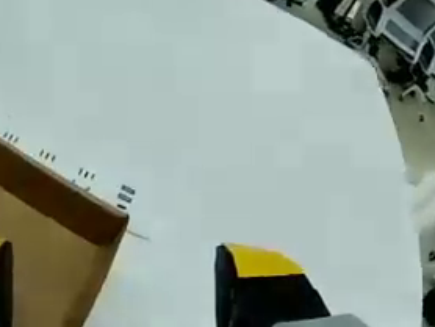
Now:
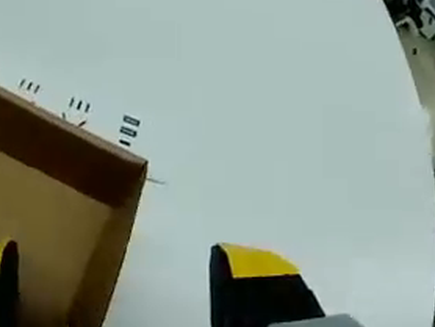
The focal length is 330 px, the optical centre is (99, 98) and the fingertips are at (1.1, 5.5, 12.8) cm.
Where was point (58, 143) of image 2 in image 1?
[59, 195]
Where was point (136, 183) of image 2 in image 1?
[119, 232]
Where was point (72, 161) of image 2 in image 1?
[69, 210]
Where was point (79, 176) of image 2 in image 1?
[74, 221]
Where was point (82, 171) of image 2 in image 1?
[76, 218]
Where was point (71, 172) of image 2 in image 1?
[68, 218]
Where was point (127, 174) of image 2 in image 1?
[112, 224]
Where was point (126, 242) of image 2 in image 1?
[104, 275]
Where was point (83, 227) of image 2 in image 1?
[74, 260]
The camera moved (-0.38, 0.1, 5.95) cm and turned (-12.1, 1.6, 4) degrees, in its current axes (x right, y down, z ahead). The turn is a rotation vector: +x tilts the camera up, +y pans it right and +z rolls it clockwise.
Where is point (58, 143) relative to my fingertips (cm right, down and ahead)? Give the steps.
Same point in image 1: (59, 195)
Lens distortion: too large to triangulate
Depth ≈ 14.5 cm
Right of the camera = (x - centre x) * depth / focal length = (58 - 99) * 14.5 / 330 = -1.8 cm
Down from the camera = (y - centre y) * depth / focal length = (143 - 98) * 14.5 / 330 = 2.0 cm
Offset = (right, down, depth) - fingertips = (-1.8, 2.0, 14.5) - (1.1, 5.5, 12.8) = (-2.9, -3.5, 1.7) cm
Between the fingers? no
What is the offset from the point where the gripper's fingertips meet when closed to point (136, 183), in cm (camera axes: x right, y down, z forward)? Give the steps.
Same point in image 1: (119, 232)
Lens distortion: too large to triangulate
Depth ≈ 14.2 cm
Right of the camera = (x - centre x) * depth / focal length = (136 - 99) * 14.2 / 330 = 1.6 cm
Down from the camera = (y - centre y) * depth / focal length = (183 - 98) * 14.2 / 330 = 3.7 cm
Offset = (right, down, depth) - fingertips = (1.6, 3.7, 14.2) - (1.1, 5.5, 12.8) = (0.5, -1.8, 1.4) cm
Between the fingers? maybe
